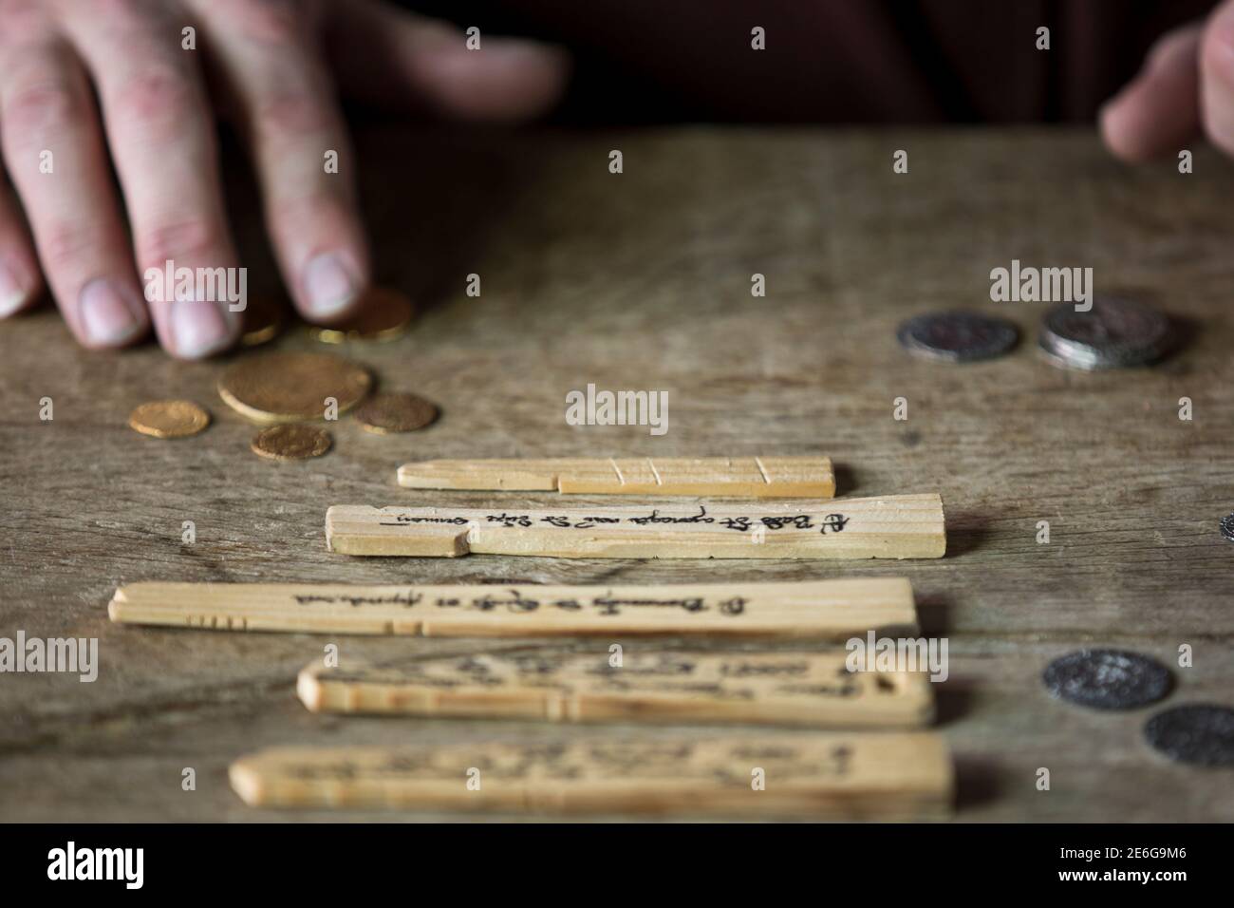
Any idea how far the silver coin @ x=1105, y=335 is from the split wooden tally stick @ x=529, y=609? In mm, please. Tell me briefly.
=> approx 171 mm
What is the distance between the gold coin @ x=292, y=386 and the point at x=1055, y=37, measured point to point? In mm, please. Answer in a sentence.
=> It's about 295 mm.
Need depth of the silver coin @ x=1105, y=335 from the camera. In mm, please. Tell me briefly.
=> 488 mm or so.
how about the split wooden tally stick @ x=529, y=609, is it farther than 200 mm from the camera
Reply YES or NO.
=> YES
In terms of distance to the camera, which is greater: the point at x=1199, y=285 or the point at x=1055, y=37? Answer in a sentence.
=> My answer is the point at x=1055, y=37.
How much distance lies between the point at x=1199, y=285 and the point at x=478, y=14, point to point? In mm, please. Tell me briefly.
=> roughly 247 mm
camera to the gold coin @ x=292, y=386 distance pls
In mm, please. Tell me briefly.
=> Roughly 475 mm from the viewpoint.
